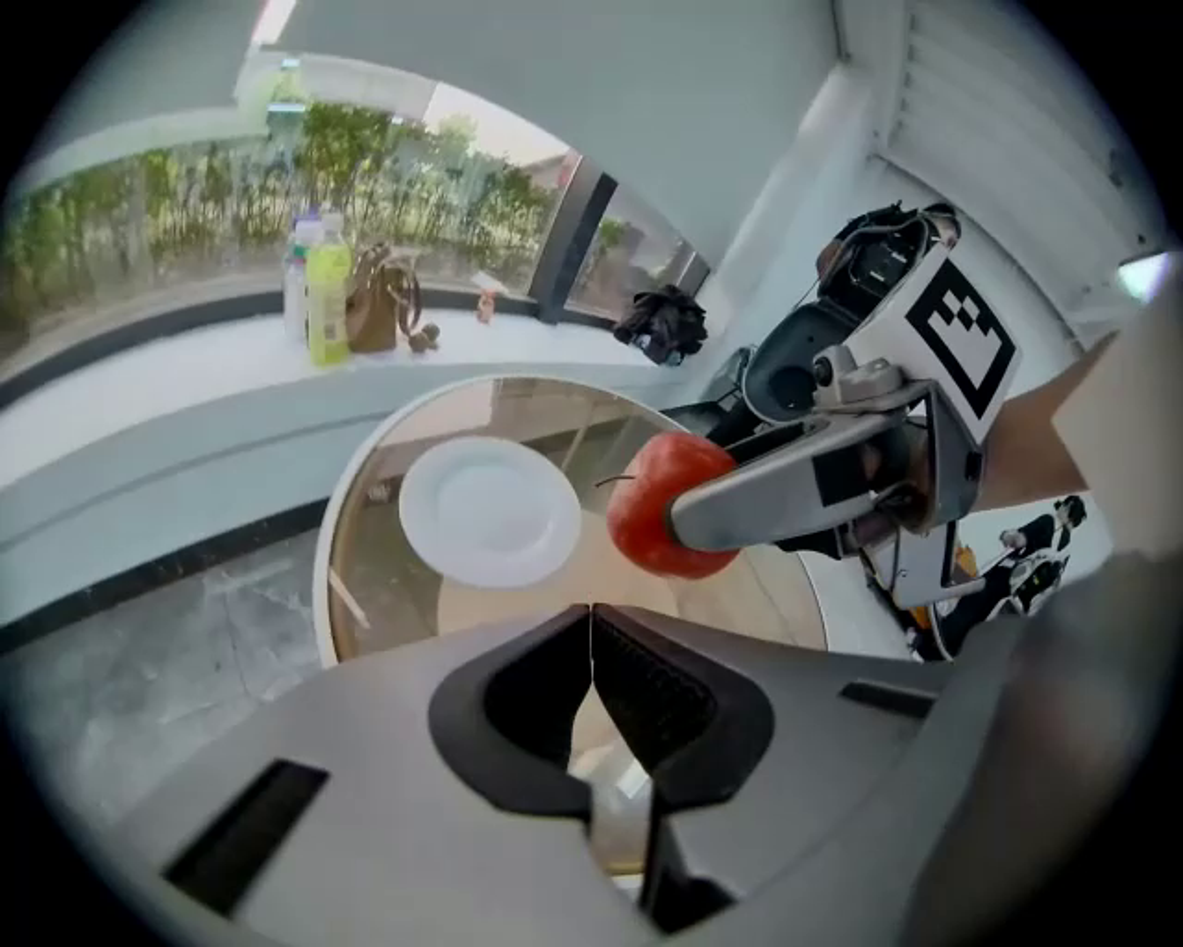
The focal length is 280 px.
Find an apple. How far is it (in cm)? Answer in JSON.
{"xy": [657, 504], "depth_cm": 11.8}
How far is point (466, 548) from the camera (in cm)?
19.3
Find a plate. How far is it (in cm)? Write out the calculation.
Position in the image: (487, 518)
Edge pixels: (400, 513), (581, 513)
Apparent size = 581 - 400 = 181 px
Real size ~ 15.2 cm
Depth = focal length * real size / apparent size = 280 * 15.2 / 181 = 23.5 cm
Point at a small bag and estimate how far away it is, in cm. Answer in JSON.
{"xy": [374, 309], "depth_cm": 35.6}
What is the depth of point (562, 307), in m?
0.879
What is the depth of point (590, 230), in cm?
69.9
